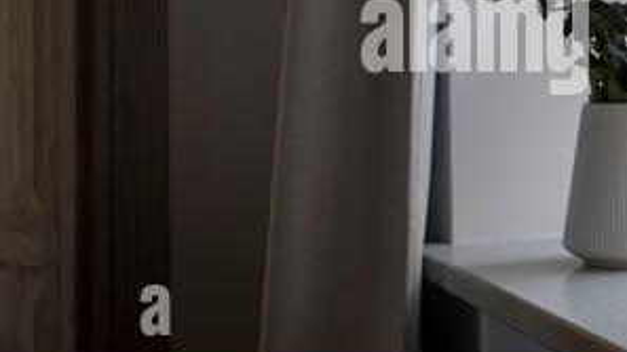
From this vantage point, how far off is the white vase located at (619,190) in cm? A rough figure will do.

roughly 156 cm

